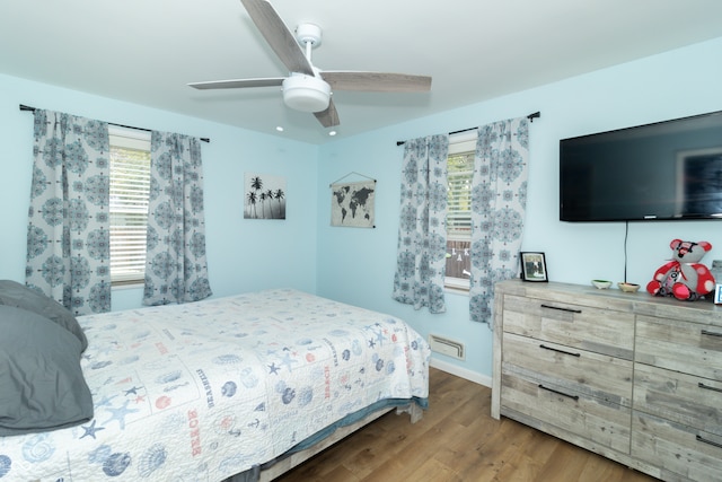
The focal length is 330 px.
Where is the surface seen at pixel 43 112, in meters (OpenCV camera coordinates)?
(-2.57, -1.04, 2.63)

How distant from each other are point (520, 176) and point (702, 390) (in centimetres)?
167

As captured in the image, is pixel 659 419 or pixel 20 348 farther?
pixel 659 419

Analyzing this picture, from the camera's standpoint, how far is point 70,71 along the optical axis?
2.46m

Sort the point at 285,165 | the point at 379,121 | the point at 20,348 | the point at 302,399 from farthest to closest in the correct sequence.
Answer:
the point at 285,165, the point at 379,121, the point at 302,399, the point at 20,348

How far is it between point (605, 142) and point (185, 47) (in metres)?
2.81

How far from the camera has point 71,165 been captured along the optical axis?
109 inches

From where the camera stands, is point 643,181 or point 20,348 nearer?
point 20,348

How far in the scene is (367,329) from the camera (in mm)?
2109

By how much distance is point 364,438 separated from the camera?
2146mm

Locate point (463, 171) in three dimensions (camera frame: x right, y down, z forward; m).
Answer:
(0.98, -0.67, 3.11)

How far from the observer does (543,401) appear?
2.16 metres

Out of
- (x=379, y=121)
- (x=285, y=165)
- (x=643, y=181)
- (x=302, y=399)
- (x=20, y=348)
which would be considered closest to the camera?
(x=20, y=348)

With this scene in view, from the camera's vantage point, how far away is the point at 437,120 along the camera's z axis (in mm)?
3252

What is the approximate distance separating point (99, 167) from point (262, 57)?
75.1 inches

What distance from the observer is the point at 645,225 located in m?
2.14

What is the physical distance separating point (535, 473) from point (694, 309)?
1.21 meters

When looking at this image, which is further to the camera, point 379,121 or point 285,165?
point 285,165

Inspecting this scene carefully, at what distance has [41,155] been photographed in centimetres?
264

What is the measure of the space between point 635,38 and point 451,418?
2.73 metres

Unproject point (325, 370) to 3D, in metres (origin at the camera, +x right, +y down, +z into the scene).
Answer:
(-0.19, 0.71, 1.77)

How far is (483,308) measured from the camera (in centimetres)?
285

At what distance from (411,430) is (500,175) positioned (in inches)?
82.2
